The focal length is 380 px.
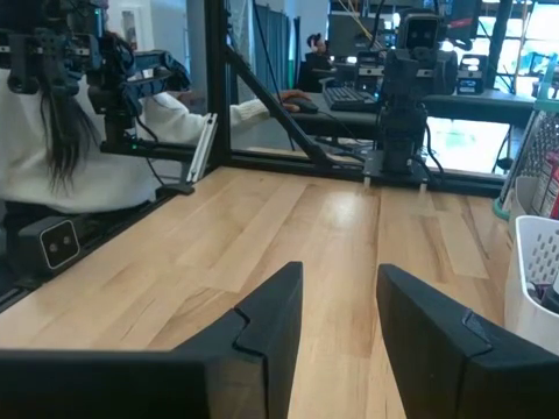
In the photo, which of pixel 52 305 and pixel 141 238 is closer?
pixel 52 305

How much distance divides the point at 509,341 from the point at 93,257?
0.47m

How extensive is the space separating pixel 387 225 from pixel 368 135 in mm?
573

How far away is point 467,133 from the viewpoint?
1225 mm

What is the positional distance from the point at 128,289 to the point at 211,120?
44.3 centimetres

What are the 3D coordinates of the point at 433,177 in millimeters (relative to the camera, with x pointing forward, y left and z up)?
(707, -299, 62)

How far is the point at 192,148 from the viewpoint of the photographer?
849mm

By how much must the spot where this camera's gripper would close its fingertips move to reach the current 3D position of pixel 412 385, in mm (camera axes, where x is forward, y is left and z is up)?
(-31, -8, -18)

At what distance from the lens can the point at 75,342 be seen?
329 mm

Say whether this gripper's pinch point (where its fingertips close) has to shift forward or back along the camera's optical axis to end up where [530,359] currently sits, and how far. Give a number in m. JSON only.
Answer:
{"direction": "back", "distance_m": 0.054}

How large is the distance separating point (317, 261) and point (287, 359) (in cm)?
38.2

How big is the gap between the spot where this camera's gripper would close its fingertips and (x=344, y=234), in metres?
0.42

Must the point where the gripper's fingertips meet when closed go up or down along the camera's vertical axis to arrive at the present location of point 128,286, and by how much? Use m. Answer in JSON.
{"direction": "down", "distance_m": 0.061}

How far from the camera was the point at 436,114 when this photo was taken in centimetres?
101.0

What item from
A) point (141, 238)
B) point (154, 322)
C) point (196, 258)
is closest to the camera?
point (154, 322)

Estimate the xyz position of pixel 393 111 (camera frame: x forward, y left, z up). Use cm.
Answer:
(67.6, -20.9, 18.0)

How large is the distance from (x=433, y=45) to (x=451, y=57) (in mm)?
40

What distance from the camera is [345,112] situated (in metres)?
1.16

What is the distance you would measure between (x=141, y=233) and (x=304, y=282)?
23.6 centimetres

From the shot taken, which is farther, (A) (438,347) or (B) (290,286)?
(B) (290,286)

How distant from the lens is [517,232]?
1.149ft

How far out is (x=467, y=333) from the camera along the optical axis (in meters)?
0.06

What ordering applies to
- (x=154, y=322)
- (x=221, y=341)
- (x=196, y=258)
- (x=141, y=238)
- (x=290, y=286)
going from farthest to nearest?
(x=141, y=238) > (x=196, y=258) > (x=154, y=322) > (x=290, y=286) > (x=221, y=341)

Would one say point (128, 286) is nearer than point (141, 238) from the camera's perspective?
Yes

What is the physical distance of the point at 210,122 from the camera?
0.76 metres

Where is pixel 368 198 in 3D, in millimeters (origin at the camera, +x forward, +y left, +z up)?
(655, -158, 19)

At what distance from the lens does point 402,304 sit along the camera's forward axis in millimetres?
82
